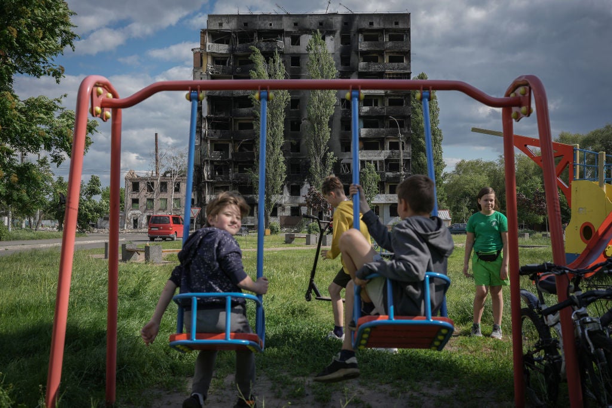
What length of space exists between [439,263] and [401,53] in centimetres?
5320

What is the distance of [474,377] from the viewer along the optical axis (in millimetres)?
4105

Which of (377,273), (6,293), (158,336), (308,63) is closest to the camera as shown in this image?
(377,273)

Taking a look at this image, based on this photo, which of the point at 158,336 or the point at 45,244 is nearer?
the point at 158,336

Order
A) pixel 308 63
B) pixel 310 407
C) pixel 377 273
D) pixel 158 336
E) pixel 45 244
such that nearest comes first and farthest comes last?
1. pixel 377 273
2. pixel 310 407
3. pixel 158 336
4. pixel 45 244
5. pixel 308 63

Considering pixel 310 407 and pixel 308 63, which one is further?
pixel 308 63

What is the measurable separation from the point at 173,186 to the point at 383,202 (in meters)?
26.9

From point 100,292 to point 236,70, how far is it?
156 feet

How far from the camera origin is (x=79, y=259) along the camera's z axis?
13031mm

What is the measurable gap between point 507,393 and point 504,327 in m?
2.20

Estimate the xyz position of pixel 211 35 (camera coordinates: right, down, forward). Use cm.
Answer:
(-1045, -1859, 5253)

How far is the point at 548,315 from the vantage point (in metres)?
3.42

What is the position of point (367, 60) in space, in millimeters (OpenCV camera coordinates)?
(6878, -16171, 53469)

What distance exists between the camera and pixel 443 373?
4.23 meters

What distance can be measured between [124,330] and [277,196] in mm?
41666

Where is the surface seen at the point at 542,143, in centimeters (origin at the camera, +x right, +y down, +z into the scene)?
(171, -44, 344)

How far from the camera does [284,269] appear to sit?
1134 centimetres

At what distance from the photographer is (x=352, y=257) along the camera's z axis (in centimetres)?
314

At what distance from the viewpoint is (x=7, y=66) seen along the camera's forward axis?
11.9 m

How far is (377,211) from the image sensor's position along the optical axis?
5166 centimetres

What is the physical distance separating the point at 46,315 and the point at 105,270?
335 centimetres

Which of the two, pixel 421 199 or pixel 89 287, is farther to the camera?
pixel 89 287

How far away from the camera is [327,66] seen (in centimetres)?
4469
